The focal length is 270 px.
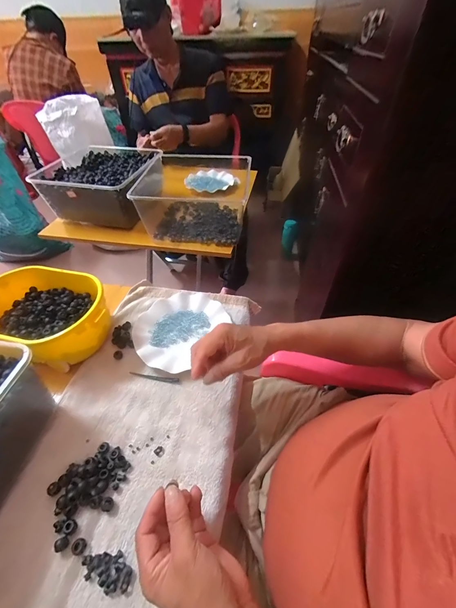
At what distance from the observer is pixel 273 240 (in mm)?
1649

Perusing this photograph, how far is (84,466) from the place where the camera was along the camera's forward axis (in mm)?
368

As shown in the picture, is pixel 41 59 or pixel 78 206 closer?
pixel 78 206

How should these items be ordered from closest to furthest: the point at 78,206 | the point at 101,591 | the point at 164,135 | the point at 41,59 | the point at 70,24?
the point at 101,591 < the point at 78,206 < the point at 164,135 < the point at 41,59 < the point at 70,24

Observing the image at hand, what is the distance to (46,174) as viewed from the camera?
78.9 cm

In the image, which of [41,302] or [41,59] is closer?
[41,302]

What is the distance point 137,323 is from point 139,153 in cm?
67.7

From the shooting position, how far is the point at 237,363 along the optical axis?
36.9 cm

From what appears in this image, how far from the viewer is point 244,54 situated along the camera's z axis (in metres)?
1.28

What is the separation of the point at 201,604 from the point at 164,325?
1.281ft

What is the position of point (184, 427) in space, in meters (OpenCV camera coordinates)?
(-0.067, 0.190, 0.414)

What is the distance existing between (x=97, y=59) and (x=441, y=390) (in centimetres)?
293.2

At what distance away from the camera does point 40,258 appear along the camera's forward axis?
1543mm

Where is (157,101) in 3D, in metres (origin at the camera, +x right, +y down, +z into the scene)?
(-0.323, -0.920, 1.221)

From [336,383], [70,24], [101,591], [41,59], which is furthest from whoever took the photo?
[70,24]

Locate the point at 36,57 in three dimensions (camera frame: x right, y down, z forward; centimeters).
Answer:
(-100.9, -130.1, 141.6)

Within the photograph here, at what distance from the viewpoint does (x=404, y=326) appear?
42.3 centimetres

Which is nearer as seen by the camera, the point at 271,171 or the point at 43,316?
the point at 43,316

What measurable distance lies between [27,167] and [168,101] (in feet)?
5.12

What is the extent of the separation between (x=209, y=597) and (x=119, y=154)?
1.08 metres

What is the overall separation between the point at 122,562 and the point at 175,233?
2.258 feet

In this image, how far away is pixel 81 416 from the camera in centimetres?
42.9

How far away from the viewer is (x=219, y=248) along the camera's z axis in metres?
0.77
